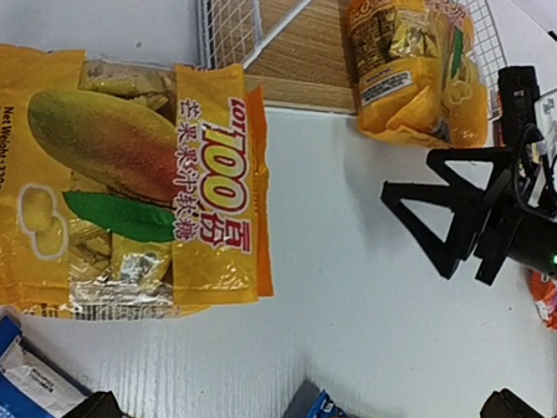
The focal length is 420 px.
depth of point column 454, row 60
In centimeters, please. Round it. Approximately 33 cm.
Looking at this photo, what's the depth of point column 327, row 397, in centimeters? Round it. Approximately 28 cm.
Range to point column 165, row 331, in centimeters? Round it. Approximately 25 cm.
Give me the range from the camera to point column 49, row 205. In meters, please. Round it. Approximately 0.17 m.
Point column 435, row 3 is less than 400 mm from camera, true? Yes.
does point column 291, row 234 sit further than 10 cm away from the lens Yes.
